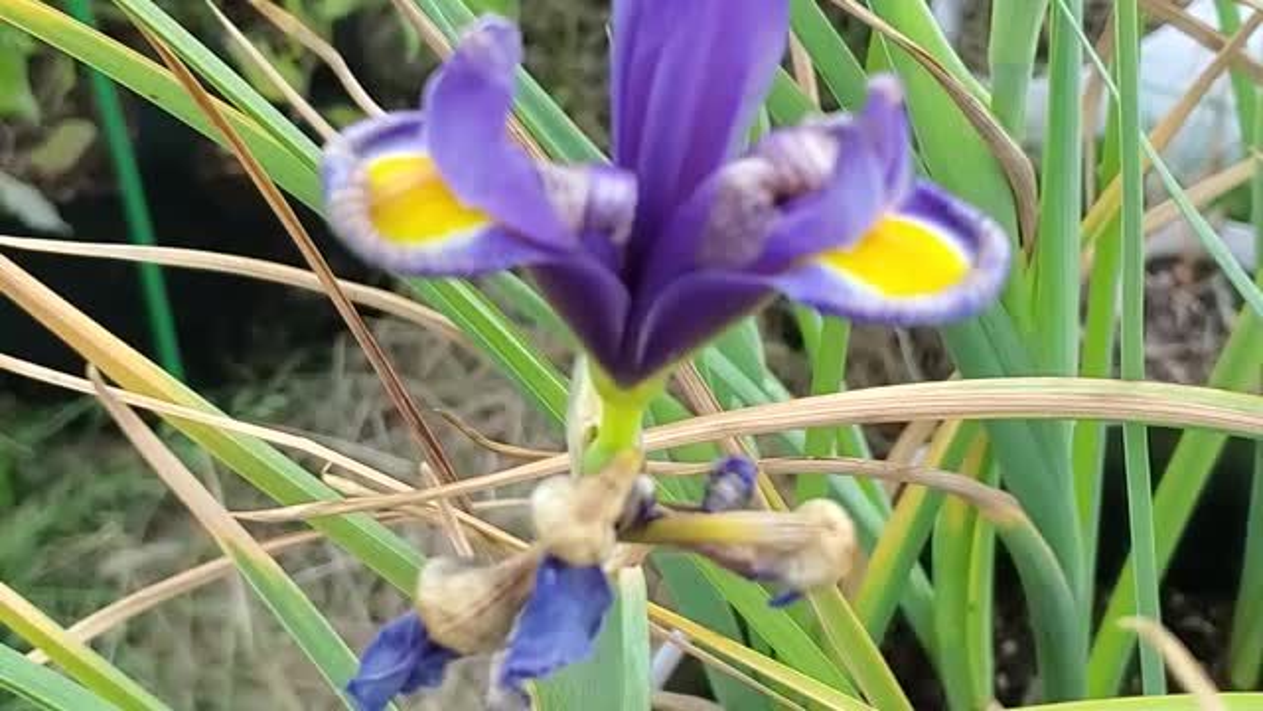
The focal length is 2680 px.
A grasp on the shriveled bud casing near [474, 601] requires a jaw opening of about 14 millimeters.
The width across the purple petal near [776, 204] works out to 15 millimeters.
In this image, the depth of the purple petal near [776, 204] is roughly 351 millimeters.
